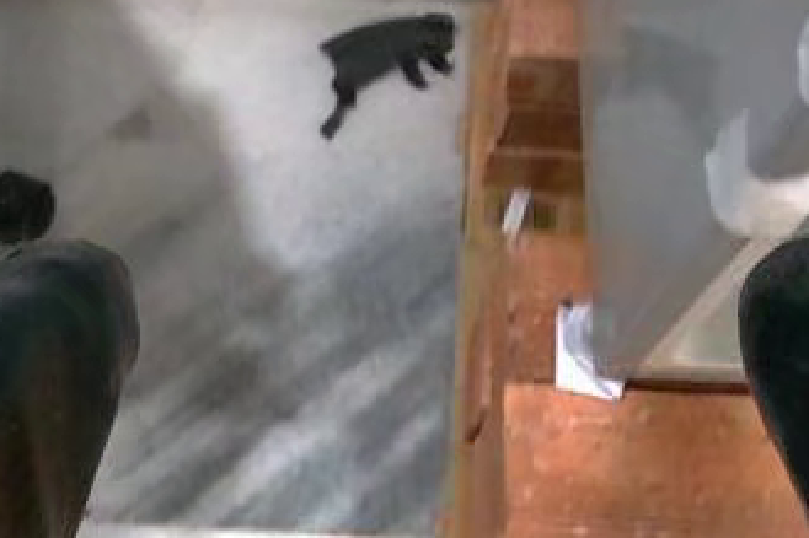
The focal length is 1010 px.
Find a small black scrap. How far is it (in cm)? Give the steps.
Location: (394, 42)
Endpoints: (332, 87), (453, 21)
Span in pixels = √((453 − 332)² + (87 − 21)²) = 138 px
Physical span ≈ 12.8 cm
Depth = focal length × physical span / span in pixels = 1010 × 12.8 / 138 = 93.7 cm
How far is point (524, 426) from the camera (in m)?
0.571
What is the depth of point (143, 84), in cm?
88.7
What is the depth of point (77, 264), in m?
0.092
